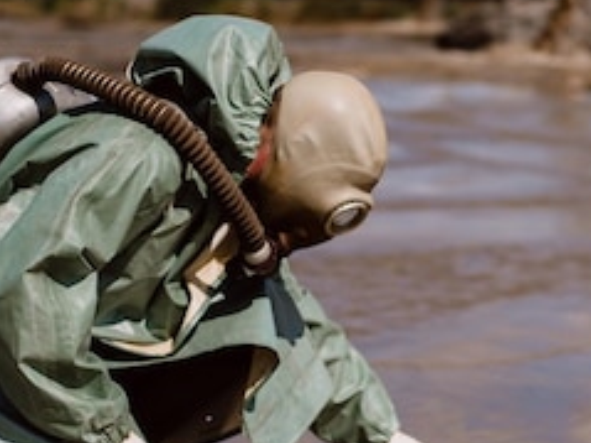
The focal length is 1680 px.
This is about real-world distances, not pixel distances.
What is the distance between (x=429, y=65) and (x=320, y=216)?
1587 cm

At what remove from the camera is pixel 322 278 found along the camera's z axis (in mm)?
7074

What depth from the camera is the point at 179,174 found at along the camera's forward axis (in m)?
3.40

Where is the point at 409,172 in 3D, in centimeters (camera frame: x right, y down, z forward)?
(71, -31, 1045)

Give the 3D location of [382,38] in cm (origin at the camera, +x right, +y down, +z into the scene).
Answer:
(137, -290, 2658)

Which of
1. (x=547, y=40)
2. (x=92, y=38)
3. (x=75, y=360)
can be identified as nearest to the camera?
(x=75, y=360)

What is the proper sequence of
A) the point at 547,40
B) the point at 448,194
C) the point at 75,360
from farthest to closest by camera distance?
the point at 547,40
the point at 448,194
the point at 75,360

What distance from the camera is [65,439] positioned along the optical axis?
3350 millimetres

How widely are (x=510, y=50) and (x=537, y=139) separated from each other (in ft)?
28.4

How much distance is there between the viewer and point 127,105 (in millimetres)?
3376

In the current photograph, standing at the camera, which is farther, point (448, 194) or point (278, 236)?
point (448, 194)

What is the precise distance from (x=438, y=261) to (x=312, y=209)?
13.4 feet

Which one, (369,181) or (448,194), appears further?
(448,194)

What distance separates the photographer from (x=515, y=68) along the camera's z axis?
1936 cm

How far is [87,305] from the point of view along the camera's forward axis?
3.27m

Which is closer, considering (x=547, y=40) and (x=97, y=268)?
(x=97, y=268)

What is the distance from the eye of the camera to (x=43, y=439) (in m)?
3.43

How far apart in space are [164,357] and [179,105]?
1.81 ft

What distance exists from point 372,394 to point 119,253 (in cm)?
76

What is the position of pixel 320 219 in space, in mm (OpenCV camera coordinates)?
(52, -5, 3502)

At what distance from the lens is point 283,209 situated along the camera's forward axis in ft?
11.5

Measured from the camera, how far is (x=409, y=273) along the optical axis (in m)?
7.23

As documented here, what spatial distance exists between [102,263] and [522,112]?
1115 centimetres
